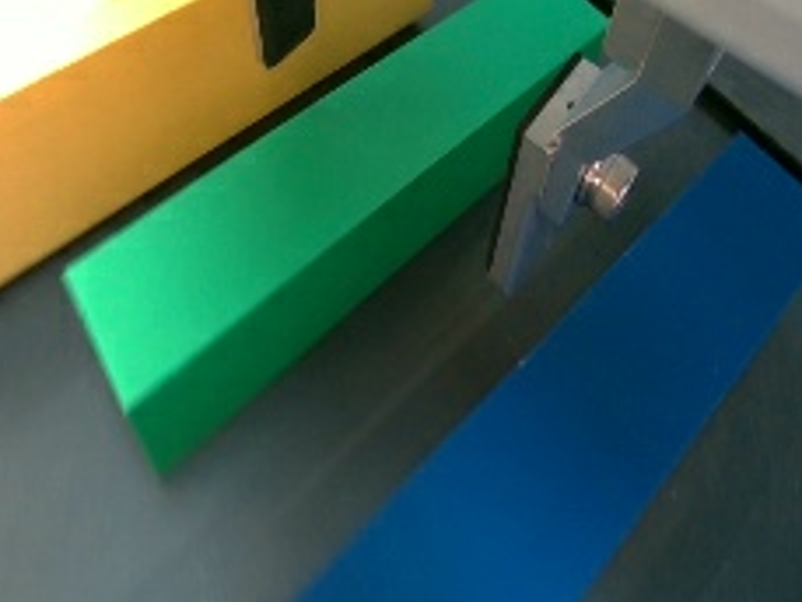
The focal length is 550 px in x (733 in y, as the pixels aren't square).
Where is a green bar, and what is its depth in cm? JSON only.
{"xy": [187, 313], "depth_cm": 13.9}
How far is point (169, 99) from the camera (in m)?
0.18
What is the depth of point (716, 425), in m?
0.18
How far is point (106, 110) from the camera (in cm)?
16.7
